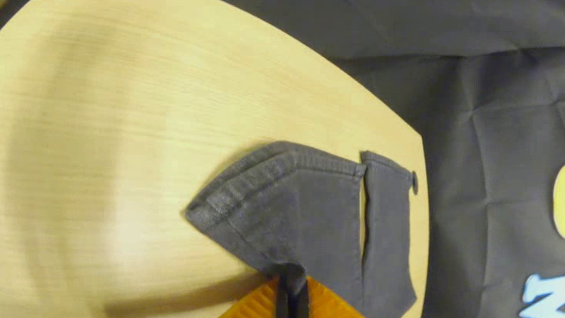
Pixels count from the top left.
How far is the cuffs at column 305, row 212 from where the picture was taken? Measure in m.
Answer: 0.19 m
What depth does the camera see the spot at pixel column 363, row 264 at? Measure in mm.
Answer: 242 mm
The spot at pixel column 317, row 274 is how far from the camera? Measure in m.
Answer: 0.19 m
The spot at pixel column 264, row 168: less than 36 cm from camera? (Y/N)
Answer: Y
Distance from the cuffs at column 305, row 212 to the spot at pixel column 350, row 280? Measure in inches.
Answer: 4 in
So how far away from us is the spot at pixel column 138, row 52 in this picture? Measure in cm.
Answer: 13 cm
